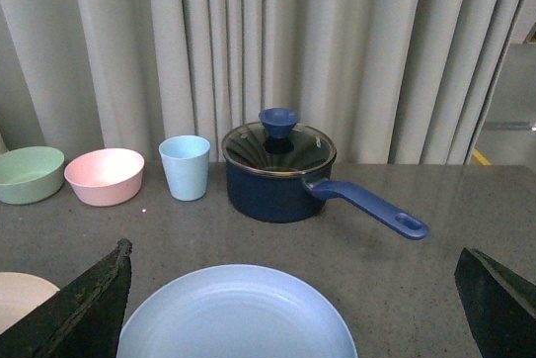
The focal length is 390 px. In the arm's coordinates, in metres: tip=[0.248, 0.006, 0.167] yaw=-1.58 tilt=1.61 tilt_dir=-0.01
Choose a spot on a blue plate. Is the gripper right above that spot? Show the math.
Blue plate: pixel (233, 338)
Spot straight below the gripper: below the picture
Offset right in the picture ~ -0.040 m
Offset up in the picture ~ 0.194 m
Picture right, in the arm's axes = (cos(yaw), sin(yaw)) = (cos(-1.58), sin(-1.58)) = (-0.009, -1.000)
Picture up, in the arm's axes = (-sin(yaw), cos(yaw)) = (1.000, -0.009)
Move = offset right * picture right + offset up * picture up = -0.040 * (-0.009, -1.000) + 0.194 * (1.000, -0.009) = (0.194, 0.038) m
New position = tip + move = (0.248, 0.006) + (0.194, 0.038) = (0.442, 0.044) m
Length of the move = sqrt(0.194**2 + 0.038**2) = 0.198 m
Lined up (within 0.02 m)? 0.198 >= 0.02, so no
